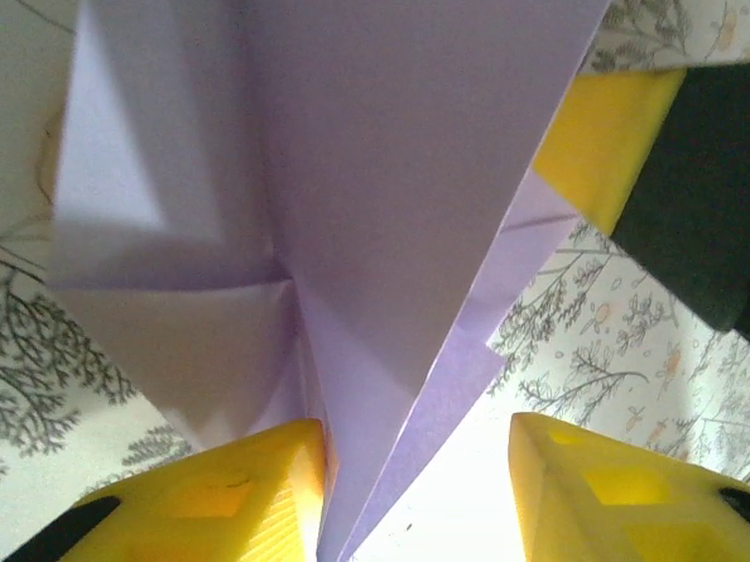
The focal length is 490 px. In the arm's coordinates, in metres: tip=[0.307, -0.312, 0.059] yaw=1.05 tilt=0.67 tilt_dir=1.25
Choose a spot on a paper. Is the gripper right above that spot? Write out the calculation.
Paper: at (234, 87)
Going straight down, the gripper lands at: (317, 356)
Gap right in the picture ≈ -0.014 m
Gap up in the picture ≈ 0.065 m
Picture right, in the arm's axes = (cos(yaw), sin(yaw)) = (cos(1.05), sin(1.05)) = (0.498, 0.867)
Picture up, in the arm's axes = (-sin(yaw), cos(yaw)) = (-0.867, 0.498)
Move = gap right * picture right + gap up * picture up = -0.014 * (0.498, 0.867) + 0.065 * (-0.867, 0.498) = (-0.063, 0.020) m
Target = tip + move = (0.307, -0.312) + (-0.063, 0.020) = (0.244, -0.292) m
Distance to move = sqrt((-0.063)^2 + 0.020^2) = 0.066 m
Lined up (within 0.02 m)? 0.066 >= 0.02, so no
